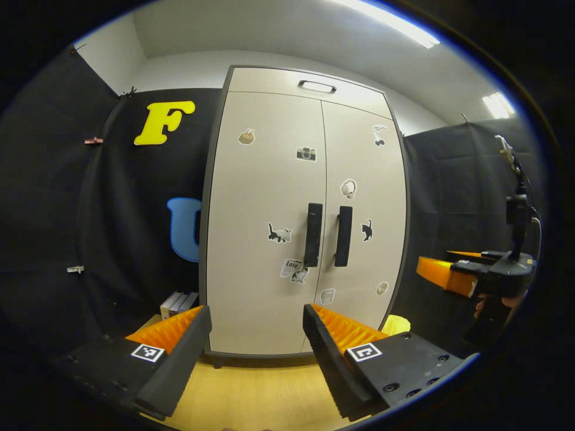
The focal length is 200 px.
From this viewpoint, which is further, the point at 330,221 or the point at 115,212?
the point at 115,212

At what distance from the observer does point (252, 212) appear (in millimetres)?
399

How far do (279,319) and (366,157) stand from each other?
52.2 cm

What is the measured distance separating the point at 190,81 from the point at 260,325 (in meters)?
1.428

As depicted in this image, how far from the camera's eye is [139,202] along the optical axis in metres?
0.670

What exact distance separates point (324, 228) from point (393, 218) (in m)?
0.218

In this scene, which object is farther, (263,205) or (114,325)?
(114,325)

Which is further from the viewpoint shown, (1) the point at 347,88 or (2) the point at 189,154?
(2) the point at 189,154

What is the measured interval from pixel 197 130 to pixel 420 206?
122.9 centimetres

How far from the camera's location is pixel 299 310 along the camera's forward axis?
41.7cm

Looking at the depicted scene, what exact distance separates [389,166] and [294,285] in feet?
1.447

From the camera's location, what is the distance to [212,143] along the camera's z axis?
0.388 meters

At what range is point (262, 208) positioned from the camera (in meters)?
0.403

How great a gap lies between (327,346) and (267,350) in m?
0.469

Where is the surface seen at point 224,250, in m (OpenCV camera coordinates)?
(-0.134, 0.086, 0.387)

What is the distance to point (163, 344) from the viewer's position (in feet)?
0.221

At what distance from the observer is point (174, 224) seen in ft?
2.417

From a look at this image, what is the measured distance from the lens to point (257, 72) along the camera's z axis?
1.407 ft

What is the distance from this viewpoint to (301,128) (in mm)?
432

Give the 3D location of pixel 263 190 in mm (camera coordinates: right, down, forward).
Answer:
(-50, -61, 405)

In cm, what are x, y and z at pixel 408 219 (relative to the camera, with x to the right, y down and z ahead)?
(36.2, 1.3, 48.6)
